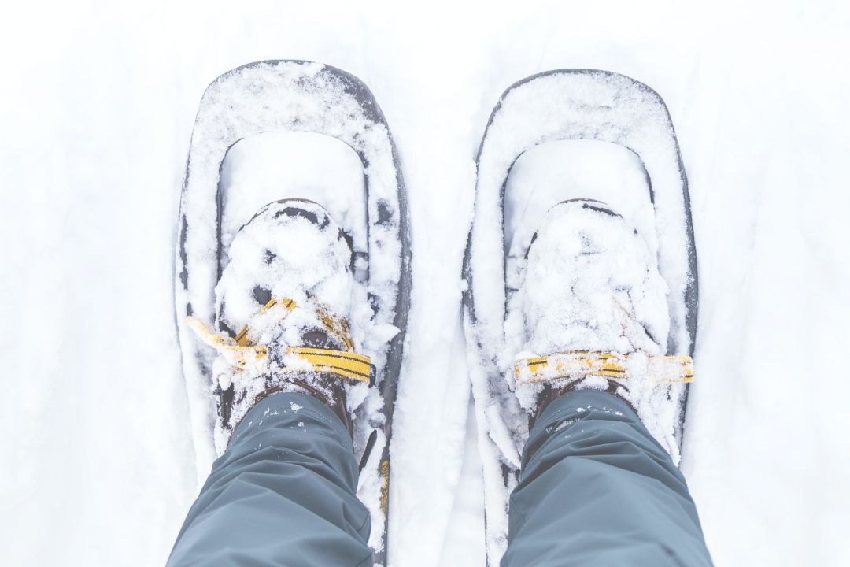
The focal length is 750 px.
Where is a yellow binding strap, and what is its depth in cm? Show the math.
Location: (291, 353)
Endpoints: (190, 327), (371, 364)
Apparent size = sqrt((371 - 190)**2 + (364 - 327)**2) = 185 px
True size ~ 15.2 cm
Depth = focal length * true size / apparent size = 750 * 15.2 / 185 = 61.6 cm
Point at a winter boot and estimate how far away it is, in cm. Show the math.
Location: (285, 314)
Endpoints: (225, 446), (300, 201)
Apparent size = sqrt((300 - 225)**2 + (446 - 201)**2) = 256 px
True size ~ 22.3 cm
Depth = focal length * true size / apparent size = 750 * 22.3 / 256 = 65.3 cm
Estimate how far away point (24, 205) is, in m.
0.706
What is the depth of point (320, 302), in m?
0.654
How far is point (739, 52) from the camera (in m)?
0.714
